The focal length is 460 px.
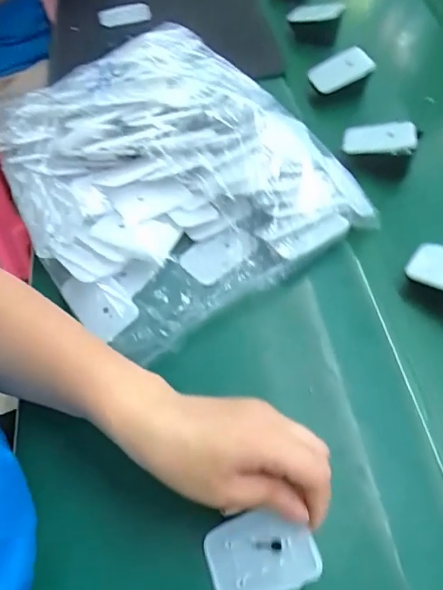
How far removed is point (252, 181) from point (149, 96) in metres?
0.129

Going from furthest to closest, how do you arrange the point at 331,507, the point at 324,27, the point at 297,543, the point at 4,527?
the point at 324,27 > the point at 331,507 > the point at 297,543 > the point at 4,527

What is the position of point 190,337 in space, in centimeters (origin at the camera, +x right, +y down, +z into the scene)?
(-2.4, 3.3, 36.8)

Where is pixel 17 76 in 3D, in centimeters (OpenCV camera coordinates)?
(-36.2, -39.0, 79.2)

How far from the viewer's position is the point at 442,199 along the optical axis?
40.64 inches

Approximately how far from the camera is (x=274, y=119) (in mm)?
439

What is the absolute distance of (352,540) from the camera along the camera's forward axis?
306 mm

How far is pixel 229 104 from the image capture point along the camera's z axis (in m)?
0.419

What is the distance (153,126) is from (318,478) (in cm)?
31.5

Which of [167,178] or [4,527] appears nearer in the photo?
[4,527]

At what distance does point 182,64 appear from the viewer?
0.445m

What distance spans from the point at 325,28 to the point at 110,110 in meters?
0.359

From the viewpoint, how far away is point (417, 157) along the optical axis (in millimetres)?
996

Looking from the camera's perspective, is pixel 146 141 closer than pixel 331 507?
No

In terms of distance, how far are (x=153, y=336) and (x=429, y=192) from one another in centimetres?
89.8

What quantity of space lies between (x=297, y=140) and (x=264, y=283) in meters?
0.145

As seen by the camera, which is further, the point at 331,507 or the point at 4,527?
the point at 331,507

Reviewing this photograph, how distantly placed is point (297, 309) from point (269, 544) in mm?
181

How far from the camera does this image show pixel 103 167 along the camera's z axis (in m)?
0.437

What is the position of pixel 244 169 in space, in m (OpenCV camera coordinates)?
(0.020, -0.114, 0.410)

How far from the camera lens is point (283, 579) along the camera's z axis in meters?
0.280

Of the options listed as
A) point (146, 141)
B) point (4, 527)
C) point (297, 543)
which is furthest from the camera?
point (146, 141)

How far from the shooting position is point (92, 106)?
0.428 m
